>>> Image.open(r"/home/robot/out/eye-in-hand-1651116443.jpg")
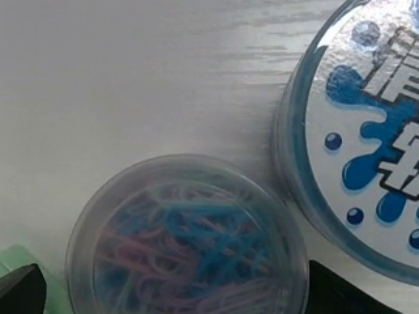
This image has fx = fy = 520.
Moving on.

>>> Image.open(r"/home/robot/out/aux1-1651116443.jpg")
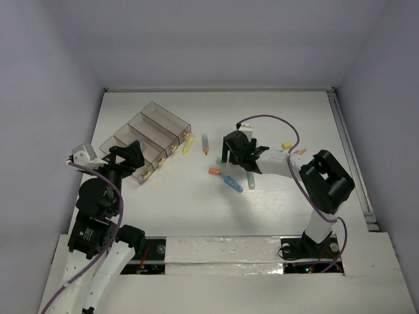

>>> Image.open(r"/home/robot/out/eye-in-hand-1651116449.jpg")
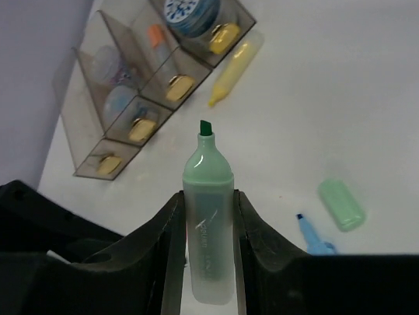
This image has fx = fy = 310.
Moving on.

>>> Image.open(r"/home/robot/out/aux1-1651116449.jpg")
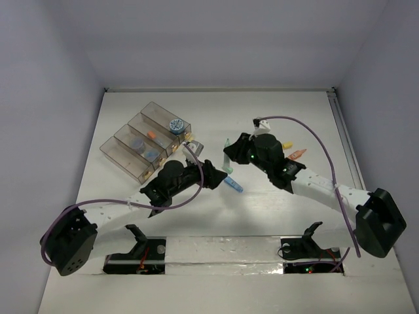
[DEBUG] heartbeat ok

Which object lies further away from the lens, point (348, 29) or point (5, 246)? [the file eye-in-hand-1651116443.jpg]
Point (5, 246).

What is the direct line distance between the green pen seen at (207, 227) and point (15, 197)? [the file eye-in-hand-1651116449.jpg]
~127 millimeters.

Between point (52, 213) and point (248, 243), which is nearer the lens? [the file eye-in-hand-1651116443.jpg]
Point (248, 243).

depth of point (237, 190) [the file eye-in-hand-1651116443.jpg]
~120 millimeters.

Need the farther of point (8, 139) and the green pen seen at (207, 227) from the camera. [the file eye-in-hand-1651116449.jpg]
Point (8, 139).

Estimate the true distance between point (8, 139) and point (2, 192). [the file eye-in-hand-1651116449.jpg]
~508 millimeters.

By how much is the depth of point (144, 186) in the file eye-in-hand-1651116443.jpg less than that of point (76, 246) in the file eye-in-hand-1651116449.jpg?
76 millimeters.

